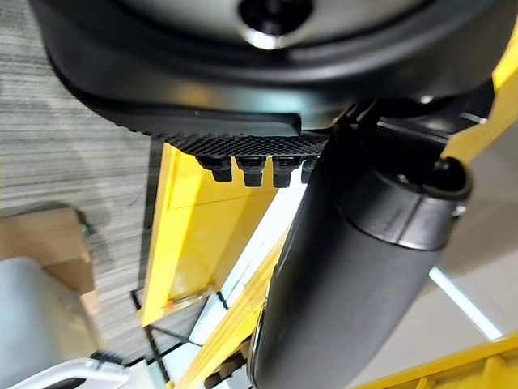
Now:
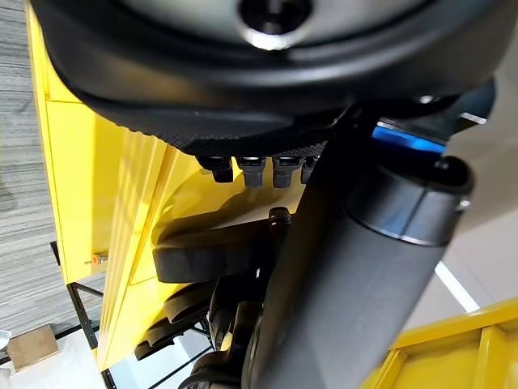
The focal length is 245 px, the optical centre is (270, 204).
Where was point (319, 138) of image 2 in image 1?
on the gripper
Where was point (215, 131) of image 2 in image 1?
on the gripper
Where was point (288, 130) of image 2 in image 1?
on the gripper
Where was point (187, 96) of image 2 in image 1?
on the gripper
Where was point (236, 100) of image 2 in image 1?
on the gripper
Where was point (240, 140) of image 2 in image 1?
on the gripper
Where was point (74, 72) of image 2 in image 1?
on the gripper
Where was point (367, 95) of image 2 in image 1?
on the gripper
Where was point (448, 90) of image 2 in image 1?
on the gripper
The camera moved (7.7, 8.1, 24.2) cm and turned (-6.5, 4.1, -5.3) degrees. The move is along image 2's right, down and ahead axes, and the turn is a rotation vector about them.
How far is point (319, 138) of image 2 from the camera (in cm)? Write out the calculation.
Same point in image 1: it moves with the camera, so can't triangulate
Depth ≈ 6.8 cm
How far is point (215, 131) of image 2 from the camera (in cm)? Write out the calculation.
Same point in image 1: it moves with the camera, so can't triangulate
Depth ≈ 6.2 cm
